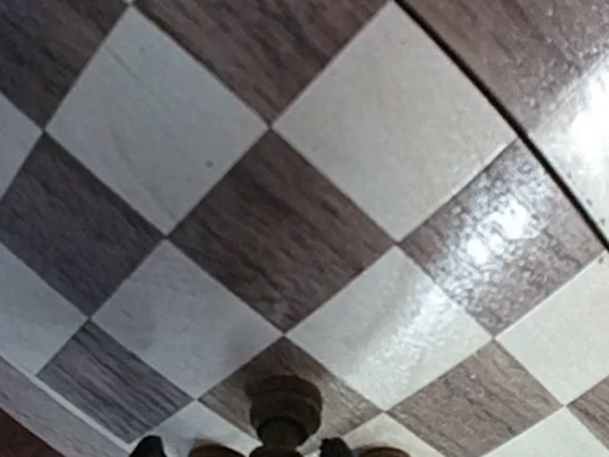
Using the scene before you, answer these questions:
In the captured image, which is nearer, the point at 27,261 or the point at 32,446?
the point at 27,261

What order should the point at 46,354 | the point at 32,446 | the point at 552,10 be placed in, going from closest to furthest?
the point at 552,10 < the point at 46,354 < the point at 32,446

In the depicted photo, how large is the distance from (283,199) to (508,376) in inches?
2.47

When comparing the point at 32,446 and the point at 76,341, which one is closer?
the point at 76,341

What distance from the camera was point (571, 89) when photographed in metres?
0.080

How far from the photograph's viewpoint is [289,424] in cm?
10.5

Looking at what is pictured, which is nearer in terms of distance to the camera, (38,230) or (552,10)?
(552,10)

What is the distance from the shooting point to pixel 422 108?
0.273 feet

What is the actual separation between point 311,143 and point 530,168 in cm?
3.8

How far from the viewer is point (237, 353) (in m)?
0.109

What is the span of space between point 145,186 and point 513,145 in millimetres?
65

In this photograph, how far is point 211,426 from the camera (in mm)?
121

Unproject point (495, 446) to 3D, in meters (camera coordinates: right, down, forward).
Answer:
(0.047, 0.053, 0.119)

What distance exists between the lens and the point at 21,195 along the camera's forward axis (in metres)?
0.096

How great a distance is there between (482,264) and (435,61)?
0.038 metres

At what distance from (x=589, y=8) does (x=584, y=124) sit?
1.9 centimetres

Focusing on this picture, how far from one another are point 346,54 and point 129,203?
0.048 m

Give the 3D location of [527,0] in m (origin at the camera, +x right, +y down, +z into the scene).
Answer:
(0.036, -0.034, 0.074)

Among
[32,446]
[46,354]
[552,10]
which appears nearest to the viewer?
[552,10]

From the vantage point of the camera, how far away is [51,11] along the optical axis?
0.079 metres

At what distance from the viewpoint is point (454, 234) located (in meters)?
0.093

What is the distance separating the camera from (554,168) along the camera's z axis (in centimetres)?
8.6

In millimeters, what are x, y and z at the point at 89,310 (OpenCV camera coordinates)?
(-46, 18, 108)
